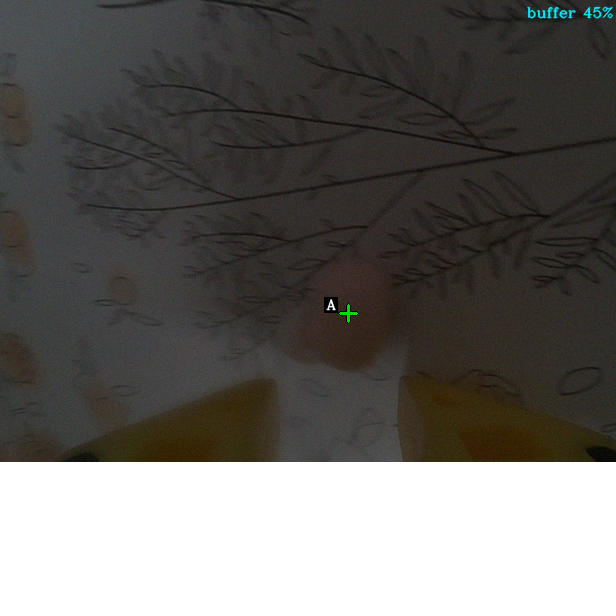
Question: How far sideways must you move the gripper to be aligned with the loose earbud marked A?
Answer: right: 0.2 centimeters

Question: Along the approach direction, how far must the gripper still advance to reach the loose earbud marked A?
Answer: around 1.0 centimeters

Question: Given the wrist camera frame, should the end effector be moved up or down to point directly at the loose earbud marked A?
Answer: up

